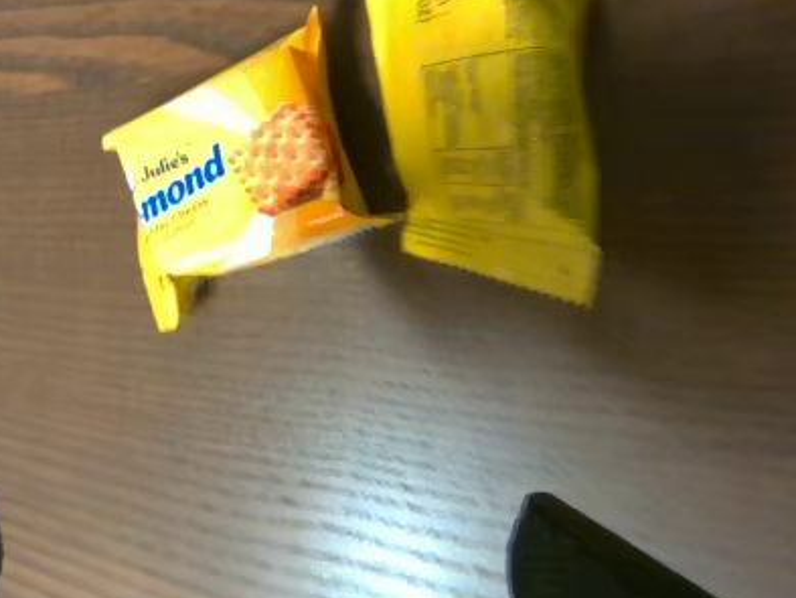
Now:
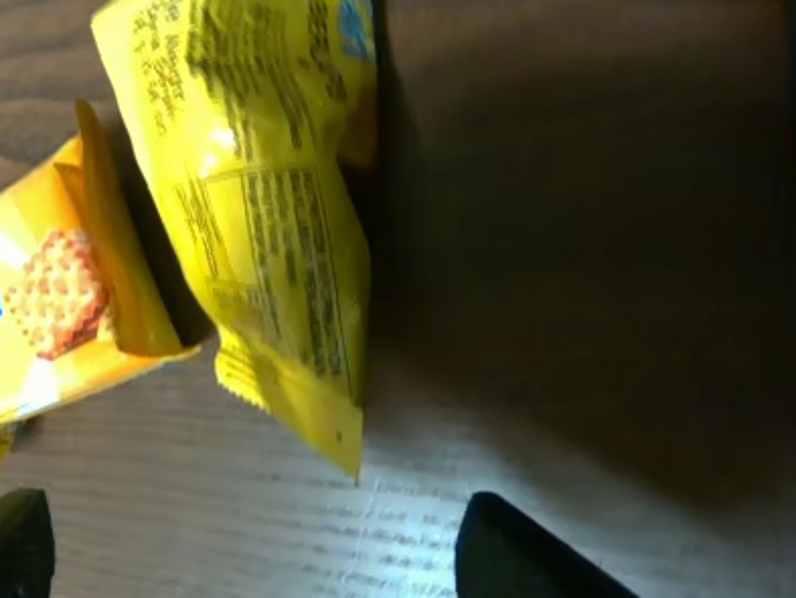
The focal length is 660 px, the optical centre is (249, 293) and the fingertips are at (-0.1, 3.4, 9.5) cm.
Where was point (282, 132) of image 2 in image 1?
[546, 21]
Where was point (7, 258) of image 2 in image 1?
[234, 125]
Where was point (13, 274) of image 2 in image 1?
[239, 139]
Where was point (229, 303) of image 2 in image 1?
[462, 168]
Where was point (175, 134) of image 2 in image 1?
[443, 19]
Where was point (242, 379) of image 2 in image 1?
[435, 243]
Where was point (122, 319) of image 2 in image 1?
[343, 183]
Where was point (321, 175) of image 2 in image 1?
[568, 62]
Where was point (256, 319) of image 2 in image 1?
[498, 177]
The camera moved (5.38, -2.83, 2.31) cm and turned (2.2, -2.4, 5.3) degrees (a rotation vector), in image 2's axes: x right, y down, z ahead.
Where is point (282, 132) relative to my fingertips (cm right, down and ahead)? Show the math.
Match in image 1: (546, 21)
Lens distortion: small
With the camera's turn undone = (546, 21) rotated by (-2.2, 2.4, -5.3) degrees = (549, 18)
Parallax in x = 549 - 282 = 267 px
Pixels from centre = 549 - 249 = 300 px
Depth = (focal length * move right - pixels from centre * move ahead) / parallax = (660 * 5.38 - 300 * 2.31) / 267 = (3550.8 - 693) / 267 = 2857.8 / 267 = 10.7 cm
Right of the camera = (x - centre x) * depth / focal length = (282 - 249) * 10.7 / 660 = 0.5 cm
Down from the camera = (y - centre y) * depth / focal length = (132 - 293) * 10.7 / 660 = -2.6 cm
From the fingertips = (right, down, depth) - fingertips = (0.5, -2.6, 10.7) - (-0.1, 3.4, 9.5) = (0.6, -6.0, 1.2) cm
Between the fingers? no
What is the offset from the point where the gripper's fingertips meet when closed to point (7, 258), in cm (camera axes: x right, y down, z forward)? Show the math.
Match in image 1: (234, 125)
Lens distortion: small
With the camera's turn undone = (234, 125) rotated by (-2.2, 2.4, -5.3) degrees = (247, 153)
Parallax in x = 247 - 7 = 240 px
Pixels from centre = 247 - 249 = -2 px
Depth = (focal length * move right - pixels from centre * move ahead) / parallax = (660 * 5.38 - (-2) * 2.31) / 240 = (3550.8 - (-4.62)) / 240 = 3555.42 / 240 = 14.8 cm
Right of the camera = (x - centre x) * depth / focal length = (7 - 249) * 14.8 / 660 = -5.4 cm
Down from the camera = (y - centre y) * depth / focal length = (258 - 293) * 14.8 / 660 = -0.8 cm
From the fingertips = (right, down, depth) - fingertips = (-5.4, -0.8, 14.8) - (-0.1, 3.4, 9.5) = (-5.3, -4.2, 5.3) cm
Between the fingers? no
